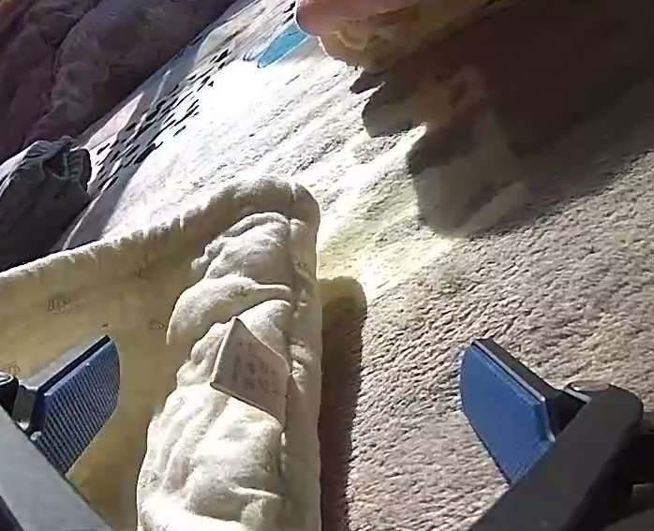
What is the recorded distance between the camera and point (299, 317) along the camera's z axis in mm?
183

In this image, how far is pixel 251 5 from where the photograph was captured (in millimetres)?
1022

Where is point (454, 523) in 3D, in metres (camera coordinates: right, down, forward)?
(0.026, 0.052, 0.131)

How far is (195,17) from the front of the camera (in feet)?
4.087

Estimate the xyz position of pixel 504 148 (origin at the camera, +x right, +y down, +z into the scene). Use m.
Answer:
(0.058, -0.037, 0.221)

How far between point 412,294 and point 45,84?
56.68 inches

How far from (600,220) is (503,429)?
7.8 cm

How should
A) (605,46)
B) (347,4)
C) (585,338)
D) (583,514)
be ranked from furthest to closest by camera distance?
1. (347,4)
2. (605,46)
3. (585,338)
4. (583,514)

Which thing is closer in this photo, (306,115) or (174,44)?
(306,115)

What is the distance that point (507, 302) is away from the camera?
0.557ft

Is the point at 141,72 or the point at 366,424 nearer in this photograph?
the point at 366,424

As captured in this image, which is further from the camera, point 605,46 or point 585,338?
point 605,46

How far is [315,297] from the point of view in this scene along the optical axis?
19.4 cm

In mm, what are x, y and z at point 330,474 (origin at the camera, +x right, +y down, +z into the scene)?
(1, 50, 162)

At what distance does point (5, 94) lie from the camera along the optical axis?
5.000 feet

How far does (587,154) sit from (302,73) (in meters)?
0.292

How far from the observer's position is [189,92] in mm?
774

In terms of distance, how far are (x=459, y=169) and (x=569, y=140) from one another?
0.045 m

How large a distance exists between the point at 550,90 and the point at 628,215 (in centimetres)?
8.2

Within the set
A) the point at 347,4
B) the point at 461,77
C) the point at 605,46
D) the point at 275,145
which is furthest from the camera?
the point at 275,145

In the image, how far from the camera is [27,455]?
0.249ft

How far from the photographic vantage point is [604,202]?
0.168 metres

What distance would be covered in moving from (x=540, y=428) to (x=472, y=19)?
0.838ft
